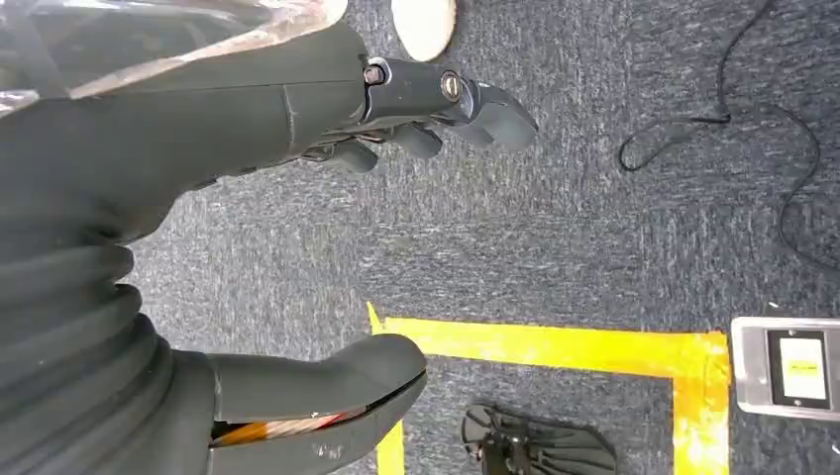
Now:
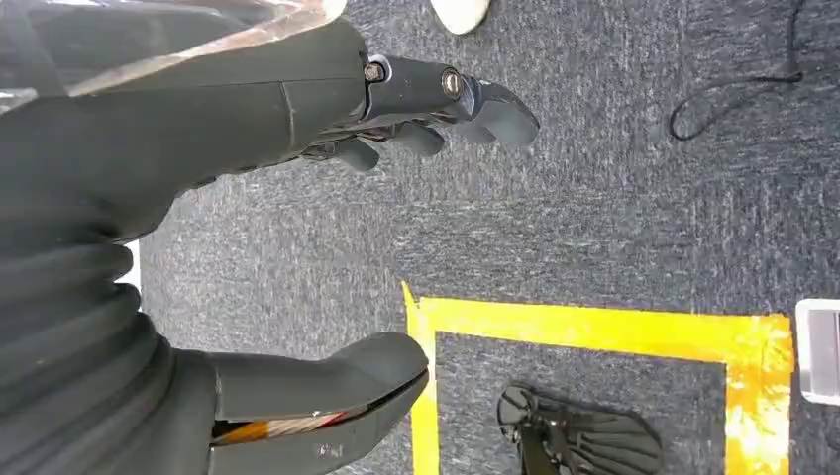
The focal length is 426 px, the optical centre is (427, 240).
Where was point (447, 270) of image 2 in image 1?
[412, 291]
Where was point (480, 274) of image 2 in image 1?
[445, 295]
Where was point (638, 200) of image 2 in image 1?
[592, 225]
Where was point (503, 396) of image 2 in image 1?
[468, 414]
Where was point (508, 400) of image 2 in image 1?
[473, 418]
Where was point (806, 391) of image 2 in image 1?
[742, 402]
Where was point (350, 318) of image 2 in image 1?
[314, 339]
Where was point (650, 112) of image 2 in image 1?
[601, 144]
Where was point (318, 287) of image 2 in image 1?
[282, 308]
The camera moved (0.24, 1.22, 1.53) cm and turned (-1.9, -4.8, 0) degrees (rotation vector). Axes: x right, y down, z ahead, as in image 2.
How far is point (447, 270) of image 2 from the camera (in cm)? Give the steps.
Same point in image 1: (412, 291)
Lens distortion: small
Without the rotation = (412, 291) rotated by (1.9, 4.8, 0) degrees = (448, 277)
Shift in y = 277 - 270 = 7 px, too small to triangulate
Estimated depth ≈ 70.7 cm
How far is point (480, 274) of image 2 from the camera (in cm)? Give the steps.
Same point in image 1: (445, 295)
Lens distortion: small
Without the rotation = (445, 295) rotated by (1.9, 4.8, 0) degrees = (481, 281)
Shift in y = 281 - 274 = 7 px, too small to triangulate
Estimated depth ≈ 67.1 cm
